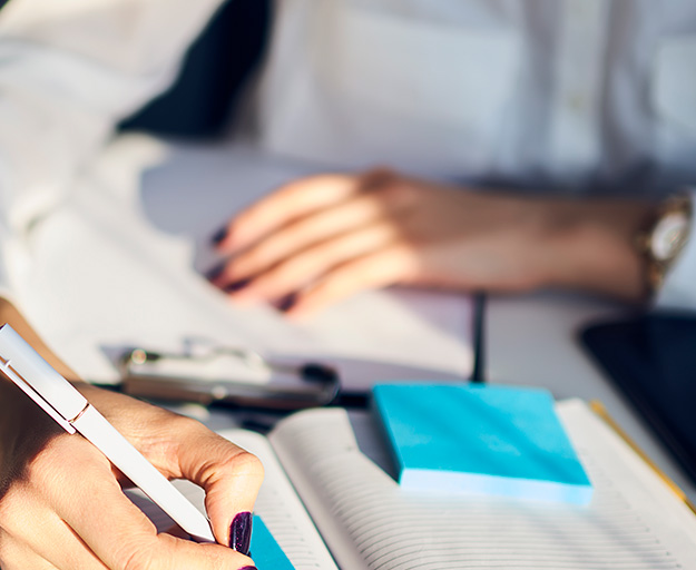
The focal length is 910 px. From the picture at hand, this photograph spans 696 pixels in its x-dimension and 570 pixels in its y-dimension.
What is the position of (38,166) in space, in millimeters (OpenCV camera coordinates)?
(-291, -111, 858)

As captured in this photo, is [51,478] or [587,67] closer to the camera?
[51,478]

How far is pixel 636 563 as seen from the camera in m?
0.51

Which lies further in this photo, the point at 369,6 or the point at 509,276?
the point at 369,6

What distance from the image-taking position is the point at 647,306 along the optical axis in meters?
0.86

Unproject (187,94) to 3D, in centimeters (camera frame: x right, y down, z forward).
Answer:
(-24, -28, 138)

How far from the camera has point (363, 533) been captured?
50cm

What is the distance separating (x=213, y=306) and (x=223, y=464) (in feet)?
1.04

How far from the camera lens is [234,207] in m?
0.94

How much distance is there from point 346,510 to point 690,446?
0.27m

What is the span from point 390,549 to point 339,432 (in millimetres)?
115

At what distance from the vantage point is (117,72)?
0.96m

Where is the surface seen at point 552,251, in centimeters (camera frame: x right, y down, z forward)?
(19, -3, 85)

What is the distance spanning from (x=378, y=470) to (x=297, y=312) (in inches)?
9.8

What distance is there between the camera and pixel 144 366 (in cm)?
65

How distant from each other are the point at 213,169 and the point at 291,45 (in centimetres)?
20

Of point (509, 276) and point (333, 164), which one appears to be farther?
point (333, 164)

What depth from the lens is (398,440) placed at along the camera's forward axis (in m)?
0.55

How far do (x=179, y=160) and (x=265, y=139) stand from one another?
0.15 meters

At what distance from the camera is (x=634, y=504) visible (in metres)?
0.56

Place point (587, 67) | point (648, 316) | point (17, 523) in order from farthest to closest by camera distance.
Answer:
point (587, 67)
point (648, 316)
point (17, 523)

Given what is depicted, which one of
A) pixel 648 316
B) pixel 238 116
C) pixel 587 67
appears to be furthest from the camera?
pixel 238 116

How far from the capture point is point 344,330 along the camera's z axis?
76cm
